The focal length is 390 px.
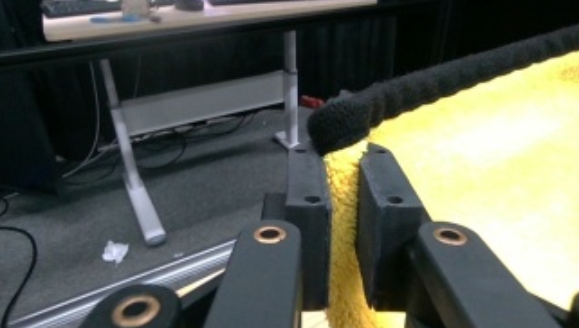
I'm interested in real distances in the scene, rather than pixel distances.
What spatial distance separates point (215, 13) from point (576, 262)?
109.5 cm

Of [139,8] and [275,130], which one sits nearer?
[139,8]

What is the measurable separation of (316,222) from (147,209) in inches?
58.35

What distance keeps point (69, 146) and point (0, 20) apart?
2.445ft

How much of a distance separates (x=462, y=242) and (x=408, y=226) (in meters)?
0.011

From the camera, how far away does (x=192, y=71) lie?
6.074 ft

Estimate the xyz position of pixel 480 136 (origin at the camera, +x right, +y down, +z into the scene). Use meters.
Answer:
(0.071, -0.010, 0.143)

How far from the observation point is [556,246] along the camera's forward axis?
157mm

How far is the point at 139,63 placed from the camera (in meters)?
1.682

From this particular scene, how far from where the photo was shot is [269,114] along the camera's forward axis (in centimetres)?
222.0

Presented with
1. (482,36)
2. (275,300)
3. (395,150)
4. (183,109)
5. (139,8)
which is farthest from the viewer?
(183,109)

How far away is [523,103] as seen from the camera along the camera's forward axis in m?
0.147

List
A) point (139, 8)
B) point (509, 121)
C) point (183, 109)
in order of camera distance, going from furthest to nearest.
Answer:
point (183, 109)
point (139, 8)
point (509, 121)

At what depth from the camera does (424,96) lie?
0.450ft

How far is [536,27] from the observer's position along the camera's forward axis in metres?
1.173

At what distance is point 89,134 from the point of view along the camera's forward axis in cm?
174.7

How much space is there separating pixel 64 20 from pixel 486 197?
3.815ft

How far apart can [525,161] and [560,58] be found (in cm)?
4.3

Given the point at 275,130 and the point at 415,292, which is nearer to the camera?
the point at 415,292

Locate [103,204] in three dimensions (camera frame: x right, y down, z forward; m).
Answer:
(-0.727, 0.158, 1.551)

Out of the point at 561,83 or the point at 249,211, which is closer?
the point at 561,83

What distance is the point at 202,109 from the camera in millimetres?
1628

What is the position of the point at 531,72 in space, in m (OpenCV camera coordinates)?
(0.093, -0.035, 0.147)
